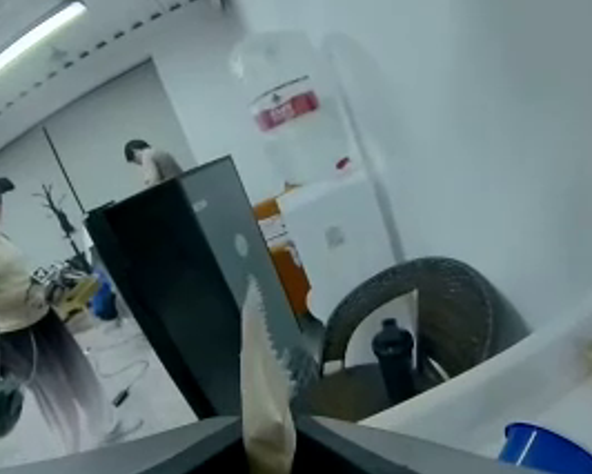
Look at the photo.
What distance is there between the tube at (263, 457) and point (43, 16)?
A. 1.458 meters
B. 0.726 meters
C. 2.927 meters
C. 2.927 meters
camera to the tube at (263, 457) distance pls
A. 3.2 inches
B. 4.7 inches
A. 3.2 inches
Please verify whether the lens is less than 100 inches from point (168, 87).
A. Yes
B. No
B. No
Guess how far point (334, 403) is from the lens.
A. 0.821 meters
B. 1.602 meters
A. 0.821 meters
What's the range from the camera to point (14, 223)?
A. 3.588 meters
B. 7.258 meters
A. 3.588 meters
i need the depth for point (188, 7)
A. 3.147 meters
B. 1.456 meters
A. 3.147 meters
